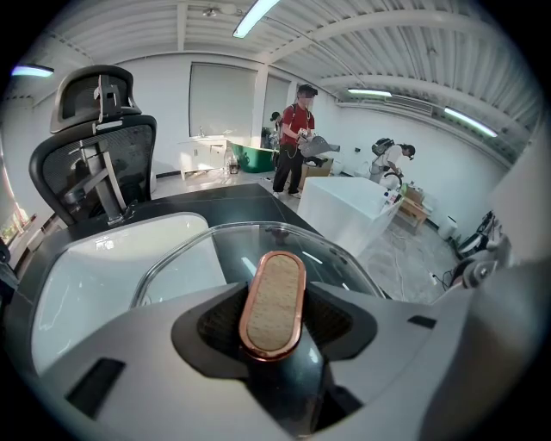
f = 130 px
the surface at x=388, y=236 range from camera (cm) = 167.8
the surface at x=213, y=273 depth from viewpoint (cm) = 14.9
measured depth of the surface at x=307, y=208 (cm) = 127.2
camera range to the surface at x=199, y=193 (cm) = 31.8
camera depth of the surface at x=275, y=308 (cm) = 7.1
